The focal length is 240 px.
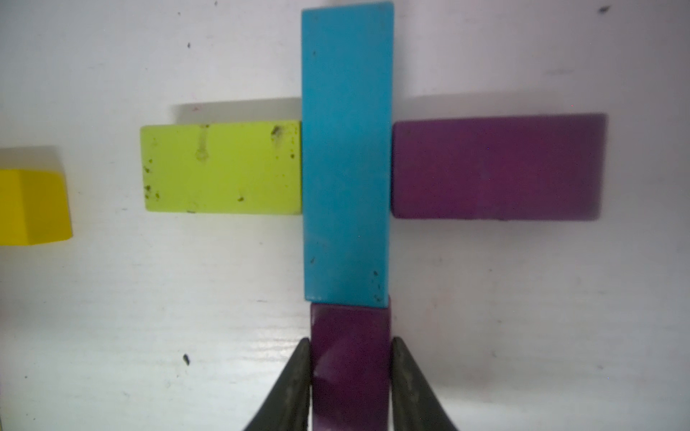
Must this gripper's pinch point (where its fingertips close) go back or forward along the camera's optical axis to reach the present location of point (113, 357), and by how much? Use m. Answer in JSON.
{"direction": "forward", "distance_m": 0.019}

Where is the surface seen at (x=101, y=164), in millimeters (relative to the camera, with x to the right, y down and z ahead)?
(-106, -20, 104)

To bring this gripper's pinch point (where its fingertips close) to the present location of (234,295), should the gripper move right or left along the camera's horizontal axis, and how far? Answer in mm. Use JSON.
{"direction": "left", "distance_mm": 48}

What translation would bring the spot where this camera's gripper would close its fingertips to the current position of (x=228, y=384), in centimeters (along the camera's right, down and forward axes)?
(-5.4, 2.1, 1.3)

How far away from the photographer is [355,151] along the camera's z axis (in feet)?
0.255

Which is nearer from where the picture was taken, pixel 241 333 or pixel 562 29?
pixel 562 29

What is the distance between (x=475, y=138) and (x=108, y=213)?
0.149 m

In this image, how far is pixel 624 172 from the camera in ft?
0.262

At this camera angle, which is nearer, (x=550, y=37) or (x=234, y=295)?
(x=550, y=37)

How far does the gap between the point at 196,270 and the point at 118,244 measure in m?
0.038

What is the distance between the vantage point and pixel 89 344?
115 mm

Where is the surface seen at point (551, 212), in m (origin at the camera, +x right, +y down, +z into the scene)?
(0.060, 0.000, 0.071)

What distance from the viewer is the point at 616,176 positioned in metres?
0.080

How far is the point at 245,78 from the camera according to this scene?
0.300 ft

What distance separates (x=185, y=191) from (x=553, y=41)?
0.132m

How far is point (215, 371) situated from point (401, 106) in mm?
131

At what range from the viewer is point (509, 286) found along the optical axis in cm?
8.9

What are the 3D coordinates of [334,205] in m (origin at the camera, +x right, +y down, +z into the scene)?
(-0.004, -0.003, 0.080)

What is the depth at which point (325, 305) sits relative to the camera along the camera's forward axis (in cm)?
8.3

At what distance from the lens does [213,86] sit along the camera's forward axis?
9.3 cm

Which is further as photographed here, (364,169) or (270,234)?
(270,234)

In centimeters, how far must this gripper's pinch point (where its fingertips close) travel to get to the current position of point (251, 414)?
5.6

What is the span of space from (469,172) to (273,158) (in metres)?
0.062

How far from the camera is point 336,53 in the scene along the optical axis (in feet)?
0.248

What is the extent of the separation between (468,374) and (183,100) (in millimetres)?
150
